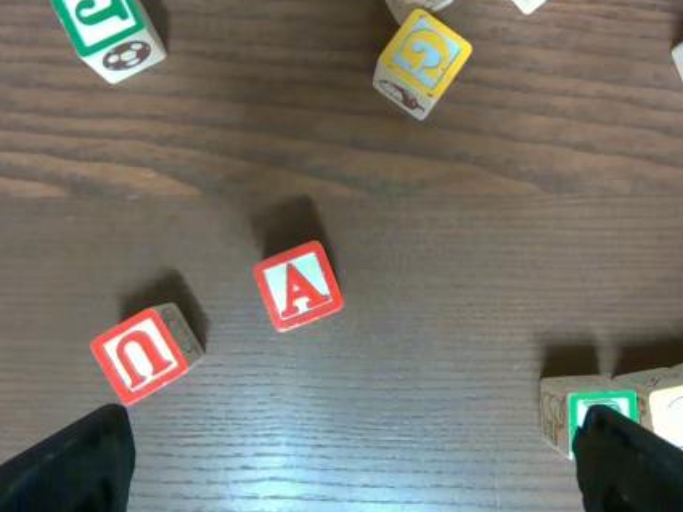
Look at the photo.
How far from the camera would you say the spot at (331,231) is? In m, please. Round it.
0.25
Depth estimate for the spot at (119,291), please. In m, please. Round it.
0.24
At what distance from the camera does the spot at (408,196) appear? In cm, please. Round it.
25
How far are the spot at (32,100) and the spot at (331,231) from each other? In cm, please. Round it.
15
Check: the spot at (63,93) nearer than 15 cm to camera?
no
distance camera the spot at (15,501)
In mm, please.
64
